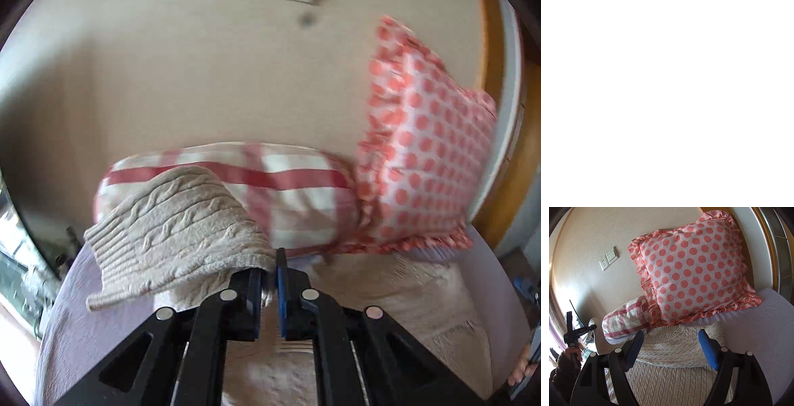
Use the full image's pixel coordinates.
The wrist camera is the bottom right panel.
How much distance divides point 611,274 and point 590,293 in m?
0.373

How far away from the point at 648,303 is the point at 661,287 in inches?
4.51

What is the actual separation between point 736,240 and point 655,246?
14.61 inches

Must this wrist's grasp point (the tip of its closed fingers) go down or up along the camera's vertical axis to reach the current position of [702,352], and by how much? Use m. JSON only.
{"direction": "down", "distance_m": 0.094}

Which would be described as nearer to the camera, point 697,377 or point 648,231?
point 697,377

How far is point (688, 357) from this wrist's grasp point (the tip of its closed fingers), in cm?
16.8

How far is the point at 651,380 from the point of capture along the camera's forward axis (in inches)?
8.30

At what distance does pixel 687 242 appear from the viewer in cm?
27.9

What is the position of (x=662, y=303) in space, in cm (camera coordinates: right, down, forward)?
(-3.3, -1.6, 38.5)

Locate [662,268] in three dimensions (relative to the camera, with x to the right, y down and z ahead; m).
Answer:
(-0.031, -0.147, 0.335)

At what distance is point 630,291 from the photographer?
0.544 m

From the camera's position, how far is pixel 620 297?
58.4 centimetres

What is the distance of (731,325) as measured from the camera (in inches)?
10.84

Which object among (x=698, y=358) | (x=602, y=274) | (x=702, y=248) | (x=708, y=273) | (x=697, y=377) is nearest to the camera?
(x=697, y=377)

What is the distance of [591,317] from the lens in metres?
0.786

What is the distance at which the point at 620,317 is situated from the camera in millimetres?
464

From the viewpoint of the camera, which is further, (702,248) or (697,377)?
(702,248)

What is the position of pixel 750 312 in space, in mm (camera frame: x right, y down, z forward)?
(304, 22, 269)

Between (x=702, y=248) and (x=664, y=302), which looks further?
(x=664, y=302)

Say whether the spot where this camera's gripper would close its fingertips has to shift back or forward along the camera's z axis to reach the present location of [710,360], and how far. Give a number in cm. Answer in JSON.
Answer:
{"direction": "back", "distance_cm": 6.0}

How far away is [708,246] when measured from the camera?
0.266 meters

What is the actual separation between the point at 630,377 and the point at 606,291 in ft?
1.981

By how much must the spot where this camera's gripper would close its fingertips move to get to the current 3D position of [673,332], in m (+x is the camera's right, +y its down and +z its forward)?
(0.008, 0.068, 0.246)

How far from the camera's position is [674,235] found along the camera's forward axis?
0.286 meters

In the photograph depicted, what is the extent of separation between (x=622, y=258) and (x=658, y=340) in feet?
1.570

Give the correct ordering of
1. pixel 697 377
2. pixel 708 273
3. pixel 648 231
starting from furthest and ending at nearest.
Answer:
pixel 648 231, pixel 708 273, pixel 697 377

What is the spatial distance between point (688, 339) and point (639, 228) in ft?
1.841
